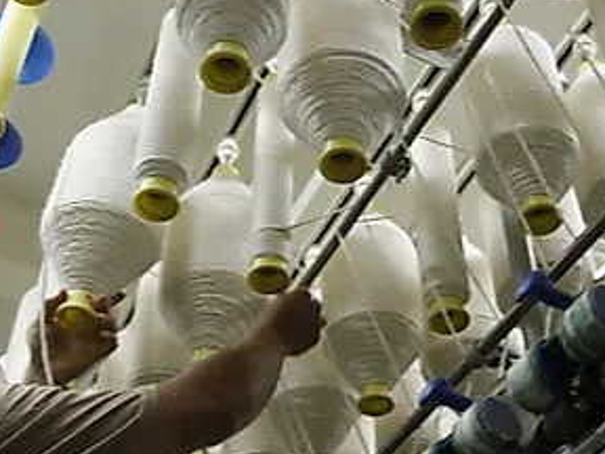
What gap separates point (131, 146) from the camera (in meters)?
1.68

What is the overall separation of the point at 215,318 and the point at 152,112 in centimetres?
25

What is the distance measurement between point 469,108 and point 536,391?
0.43 metres

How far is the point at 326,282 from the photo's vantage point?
162 cm

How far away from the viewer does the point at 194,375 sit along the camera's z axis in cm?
120

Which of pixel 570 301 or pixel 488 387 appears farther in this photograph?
pixel 488 387

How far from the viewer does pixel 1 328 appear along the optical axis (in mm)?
3527

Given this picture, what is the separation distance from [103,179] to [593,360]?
727mm

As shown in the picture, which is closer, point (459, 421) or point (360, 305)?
point (459, 421)

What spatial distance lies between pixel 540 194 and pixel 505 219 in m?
0.27

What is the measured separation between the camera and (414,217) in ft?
5.45

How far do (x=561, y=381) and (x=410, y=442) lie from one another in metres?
0.49

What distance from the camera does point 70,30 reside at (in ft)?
9.51

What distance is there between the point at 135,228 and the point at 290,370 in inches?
9.9

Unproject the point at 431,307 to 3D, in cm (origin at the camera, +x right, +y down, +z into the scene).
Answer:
(15, 9, 157)

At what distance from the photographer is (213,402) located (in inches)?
47.0

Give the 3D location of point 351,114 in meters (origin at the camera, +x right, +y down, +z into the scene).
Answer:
(0.05, -0.11, 1.36)

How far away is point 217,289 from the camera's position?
5.16 feet

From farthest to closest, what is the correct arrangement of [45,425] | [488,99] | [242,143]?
[242,143]
[488,99]
[45,425]

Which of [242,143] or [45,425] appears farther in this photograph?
[242,143]

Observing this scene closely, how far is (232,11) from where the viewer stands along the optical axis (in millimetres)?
1346

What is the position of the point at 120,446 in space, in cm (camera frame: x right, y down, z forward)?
(-15, 19, 115)

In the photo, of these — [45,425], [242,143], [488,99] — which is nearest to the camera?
[45,425]
